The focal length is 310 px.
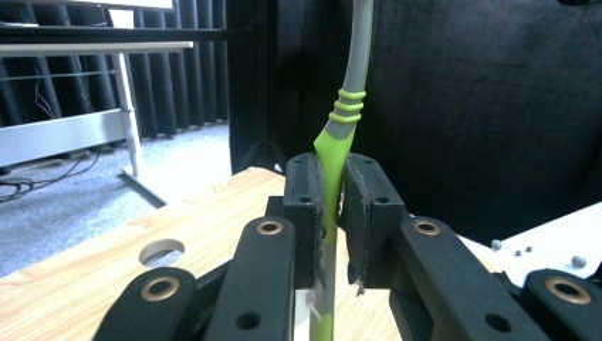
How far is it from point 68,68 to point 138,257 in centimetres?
178.1

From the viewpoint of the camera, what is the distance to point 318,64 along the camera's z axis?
136.1 centimetres

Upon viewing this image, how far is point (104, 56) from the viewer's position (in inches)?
67.56

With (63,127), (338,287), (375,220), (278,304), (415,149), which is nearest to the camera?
(278,304)

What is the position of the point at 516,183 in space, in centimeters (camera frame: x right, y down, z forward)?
(67.0, 4.1, 95.3)

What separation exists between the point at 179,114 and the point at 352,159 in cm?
246.5

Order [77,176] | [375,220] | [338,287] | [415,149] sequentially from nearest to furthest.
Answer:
[375,220], [338,287], [415,149], [77,176]

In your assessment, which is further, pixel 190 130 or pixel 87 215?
pixel 190 130

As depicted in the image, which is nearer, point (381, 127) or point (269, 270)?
point (269, 270)

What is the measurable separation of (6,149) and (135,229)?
1.316 metres

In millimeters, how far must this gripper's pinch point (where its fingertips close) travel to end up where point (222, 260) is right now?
279

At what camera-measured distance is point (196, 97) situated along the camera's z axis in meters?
2.382

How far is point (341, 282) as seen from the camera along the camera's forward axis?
341 mm

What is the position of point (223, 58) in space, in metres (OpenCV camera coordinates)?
(-0.617, -0.892, 2.451)

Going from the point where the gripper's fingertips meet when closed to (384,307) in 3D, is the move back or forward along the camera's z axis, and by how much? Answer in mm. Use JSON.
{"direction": "forward", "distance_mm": 199}

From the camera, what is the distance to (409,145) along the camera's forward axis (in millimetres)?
1147

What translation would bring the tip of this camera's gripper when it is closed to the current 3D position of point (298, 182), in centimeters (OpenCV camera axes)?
(-1.0, -0.4, -2.4)

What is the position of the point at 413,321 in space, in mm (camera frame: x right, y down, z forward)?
(24, 33, 66)

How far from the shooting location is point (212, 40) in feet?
3.481

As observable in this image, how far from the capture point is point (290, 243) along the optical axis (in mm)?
68

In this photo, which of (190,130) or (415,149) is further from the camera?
(190,130)

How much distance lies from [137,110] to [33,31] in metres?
1.431

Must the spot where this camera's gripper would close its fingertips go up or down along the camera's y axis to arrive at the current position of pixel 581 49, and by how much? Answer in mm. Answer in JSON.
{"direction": "up", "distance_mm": 315}

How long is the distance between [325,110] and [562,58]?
84.2cm

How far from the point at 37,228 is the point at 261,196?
1337 mm

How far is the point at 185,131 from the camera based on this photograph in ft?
7.937

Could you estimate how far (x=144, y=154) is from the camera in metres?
1.997
